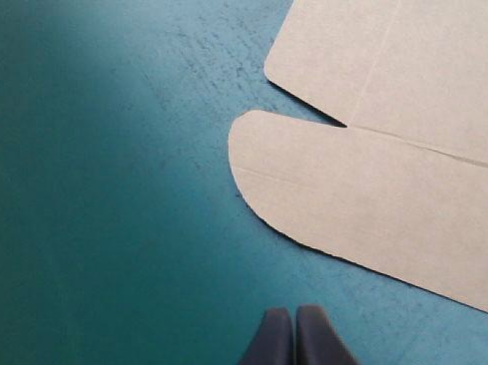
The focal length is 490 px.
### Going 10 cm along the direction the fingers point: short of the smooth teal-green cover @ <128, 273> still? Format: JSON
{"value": true}

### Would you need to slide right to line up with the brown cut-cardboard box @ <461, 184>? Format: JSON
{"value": true}

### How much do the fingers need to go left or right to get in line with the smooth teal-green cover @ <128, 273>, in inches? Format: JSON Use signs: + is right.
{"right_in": -4.9}

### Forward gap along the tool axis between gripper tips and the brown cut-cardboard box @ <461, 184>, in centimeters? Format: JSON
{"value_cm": 22.7}

